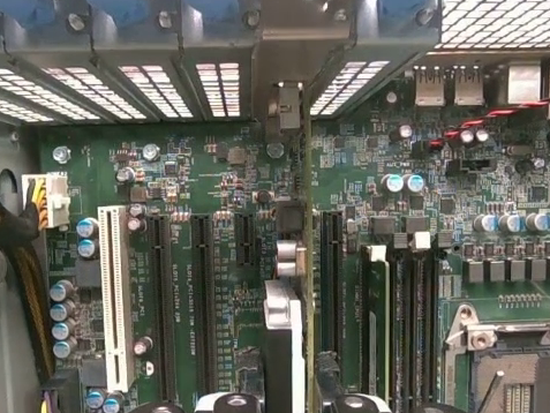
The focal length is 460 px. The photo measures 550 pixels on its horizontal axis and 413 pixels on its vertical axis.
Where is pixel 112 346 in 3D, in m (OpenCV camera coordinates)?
(-0.075, 0.064, 0.202)

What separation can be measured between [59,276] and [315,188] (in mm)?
129

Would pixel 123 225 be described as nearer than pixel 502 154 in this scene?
Yes

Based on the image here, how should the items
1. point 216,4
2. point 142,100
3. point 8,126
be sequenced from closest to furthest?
point 216,4
point 142,100
point 8,126

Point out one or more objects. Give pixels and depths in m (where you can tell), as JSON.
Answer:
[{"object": "green board", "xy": [225, 179], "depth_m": 0.216}, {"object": "bare metal socket", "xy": [514, 387], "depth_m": 0.226}, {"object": "gpu", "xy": [285, 339]}]

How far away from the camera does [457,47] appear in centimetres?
18.5

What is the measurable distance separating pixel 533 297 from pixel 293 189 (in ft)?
0.432

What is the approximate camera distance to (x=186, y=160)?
215mm

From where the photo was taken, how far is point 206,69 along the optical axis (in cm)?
12.6

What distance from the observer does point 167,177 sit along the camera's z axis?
0.702 ft

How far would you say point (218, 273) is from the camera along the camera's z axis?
217 mm

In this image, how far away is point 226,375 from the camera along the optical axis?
21.7cm

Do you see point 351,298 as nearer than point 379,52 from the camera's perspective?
No

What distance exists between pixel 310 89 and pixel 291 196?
0.073 meters

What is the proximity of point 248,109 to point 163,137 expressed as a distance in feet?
0.166

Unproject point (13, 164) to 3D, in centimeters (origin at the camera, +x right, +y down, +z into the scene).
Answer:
(-11.7, -1.9, 19.8)

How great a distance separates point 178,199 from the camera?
21.5 cm

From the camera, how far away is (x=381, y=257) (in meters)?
0.201
